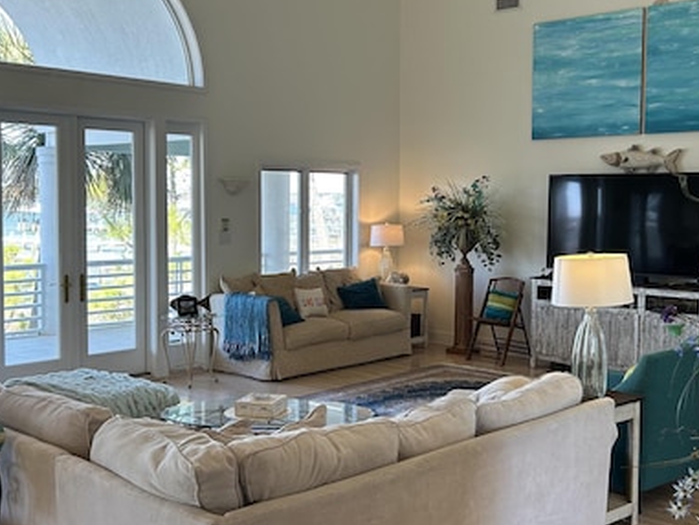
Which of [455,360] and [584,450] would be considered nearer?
[584,450]

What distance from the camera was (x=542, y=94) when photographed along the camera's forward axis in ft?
28.1

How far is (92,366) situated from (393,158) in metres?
4.12

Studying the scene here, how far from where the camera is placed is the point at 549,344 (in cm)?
819

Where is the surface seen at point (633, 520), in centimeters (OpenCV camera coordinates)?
(138, 125, 429)

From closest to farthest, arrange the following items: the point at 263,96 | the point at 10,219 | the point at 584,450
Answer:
the point at 584,450
the point at 10,219
the point at 263,96

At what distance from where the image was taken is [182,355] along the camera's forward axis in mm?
8041

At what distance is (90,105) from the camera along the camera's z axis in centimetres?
715

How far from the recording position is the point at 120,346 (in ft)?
24.9

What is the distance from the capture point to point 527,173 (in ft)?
28.8

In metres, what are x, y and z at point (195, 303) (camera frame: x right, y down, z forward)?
(-1.28, 0.34, 7.41)

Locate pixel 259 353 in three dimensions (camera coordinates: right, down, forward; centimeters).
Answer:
(-76, 77, 762)

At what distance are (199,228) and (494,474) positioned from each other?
5.25m

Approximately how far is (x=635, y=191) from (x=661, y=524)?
4.04 meters

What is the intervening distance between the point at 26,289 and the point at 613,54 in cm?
544

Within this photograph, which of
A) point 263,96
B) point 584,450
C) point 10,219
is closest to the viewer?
point 584,450

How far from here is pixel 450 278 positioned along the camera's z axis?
9.53 metres

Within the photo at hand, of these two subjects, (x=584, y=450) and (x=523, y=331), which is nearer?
(x=584, y=450)

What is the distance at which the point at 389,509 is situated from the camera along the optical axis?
2.84 m

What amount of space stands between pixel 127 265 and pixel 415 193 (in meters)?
3.53

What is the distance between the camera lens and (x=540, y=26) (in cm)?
853

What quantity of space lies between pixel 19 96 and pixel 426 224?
14.9 ft

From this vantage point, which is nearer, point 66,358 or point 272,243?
point 66,358
